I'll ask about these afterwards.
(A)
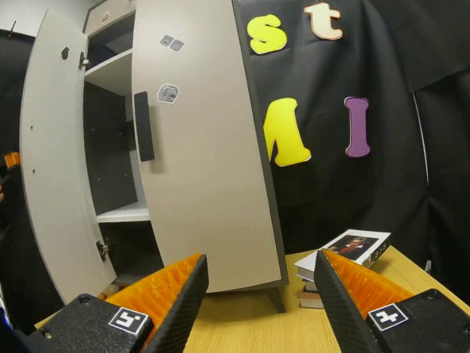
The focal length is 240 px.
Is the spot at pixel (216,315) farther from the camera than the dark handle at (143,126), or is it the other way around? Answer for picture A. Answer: The spot at pixel (216,315), I'd say.
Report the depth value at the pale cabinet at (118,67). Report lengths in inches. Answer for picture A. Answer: Looks like 20.5 inches.
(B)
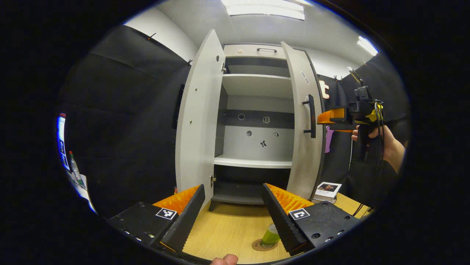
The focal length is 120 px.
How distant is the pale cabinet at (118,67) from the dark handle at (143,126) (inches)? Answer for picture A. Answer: Straight line: 11.1 inches.
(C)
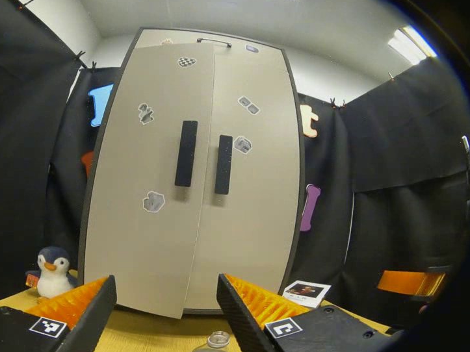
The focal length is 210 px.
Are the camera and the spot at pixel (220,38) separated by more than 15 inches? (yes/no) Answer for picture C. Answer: yes
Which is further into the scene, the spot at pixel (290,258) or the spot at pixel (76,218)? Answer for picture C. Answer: The spot at pixel (76,218) is farther.
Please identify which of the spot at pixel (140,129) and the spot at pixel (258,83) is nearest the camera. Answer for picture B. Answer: the spot at pixel (258,83)
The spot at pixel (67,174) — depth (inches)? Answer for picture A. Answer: 18.6 inches.
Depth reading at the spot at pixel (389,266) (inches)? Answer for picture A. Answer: 19.9 inches.
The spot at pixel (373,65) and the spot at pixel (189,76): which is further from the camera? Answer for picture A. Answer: That would be the spot at pixel (373,65).
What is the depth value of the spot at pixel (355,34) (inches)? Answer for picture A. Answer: The spot at pixel (355,34) sits about 33.7 inches away.
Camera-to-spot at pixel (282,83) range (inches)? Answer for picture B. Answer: I'd say 19.7 inches.
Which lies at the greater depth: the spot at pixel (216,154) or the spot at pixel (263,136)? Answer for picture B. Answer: The spot at pixel (263,136) is more distant.
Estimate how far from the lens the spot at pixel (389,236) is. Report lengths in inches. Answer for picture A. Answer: Its depth is about 19.9 inches.
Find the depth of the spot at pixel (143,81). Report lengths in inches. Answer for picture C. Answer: The camera is 15.7 inches from the spot at pixel (143,81).
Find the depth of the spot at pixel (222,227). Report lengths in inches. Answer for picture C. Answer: It's about 17.1 inches away.
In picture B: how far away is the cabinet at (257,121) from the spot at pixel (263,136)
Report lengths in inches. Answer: It comes to 4.4 inches.
